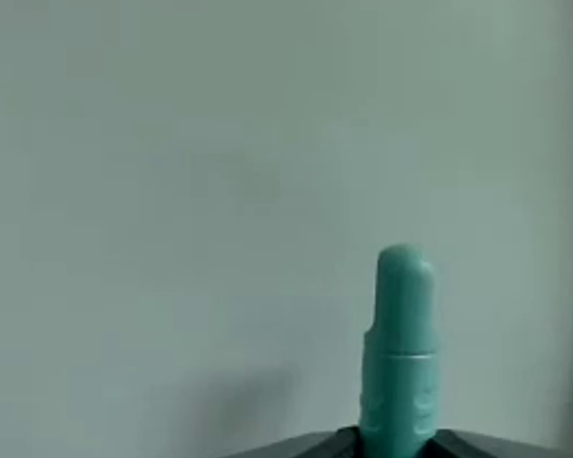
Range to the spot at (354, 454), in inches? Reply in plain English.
The range from the camera to the spot at (354, 454) is 3.4 inches.

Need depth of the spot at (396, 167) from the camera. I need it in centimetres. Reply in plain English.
In this image, the depth of the spot at (396, 167) is roughly 12.7 centimetres.

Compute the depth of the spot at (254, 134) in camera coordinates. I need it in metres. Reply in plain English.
From the lens, the spot at (254, 134) is about 0.133 metres away.

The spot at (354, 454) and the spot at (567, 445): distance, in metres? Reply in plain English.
Going straight from the spot at (354, 454) to the spot at (567, 445) covers 0.134 metres.

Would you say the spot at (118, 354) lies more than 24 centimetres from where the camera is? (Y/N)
N

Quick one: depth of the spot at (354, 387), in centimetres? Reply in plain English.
In camera coordinates, the spot at (354, 387) has a depth of 12.4 centimetres.

